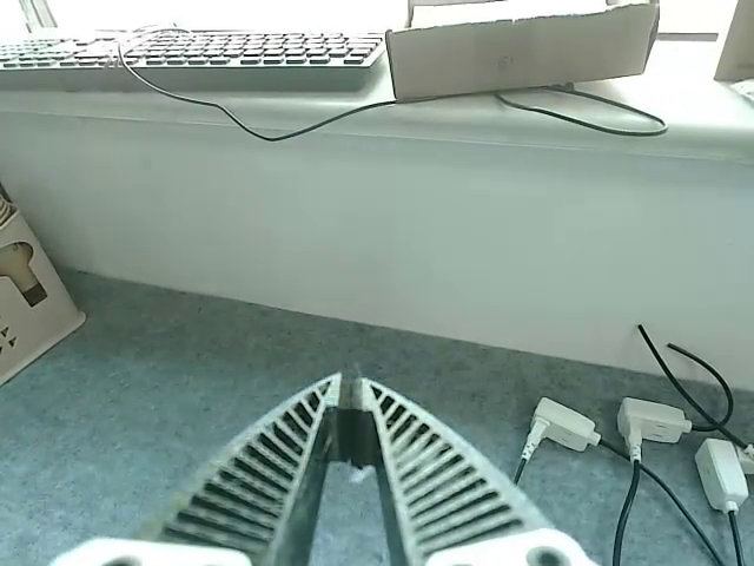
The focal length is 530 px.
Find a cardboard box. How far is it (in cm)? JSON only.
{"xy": [524, 45], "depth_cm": 36.8}
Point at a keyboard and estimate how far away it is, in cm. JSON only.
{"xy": [202, 50], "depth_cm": 46.4}
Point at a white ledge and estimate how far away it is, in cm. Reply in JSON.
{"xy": [355, 131], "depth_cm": 42.0}
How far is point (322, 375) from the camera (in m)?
0.552
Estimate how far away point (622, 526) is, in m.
0.404
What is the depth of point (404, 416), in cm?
11.2
